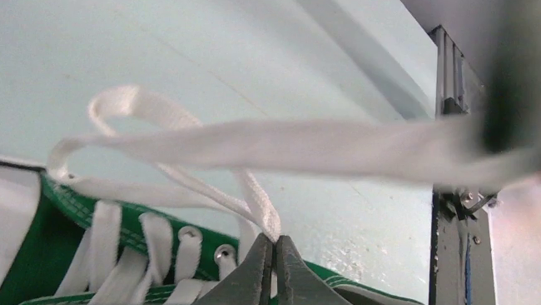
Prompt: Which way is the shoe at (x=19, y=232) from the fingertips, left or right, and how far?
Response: 0.089 m to the left.

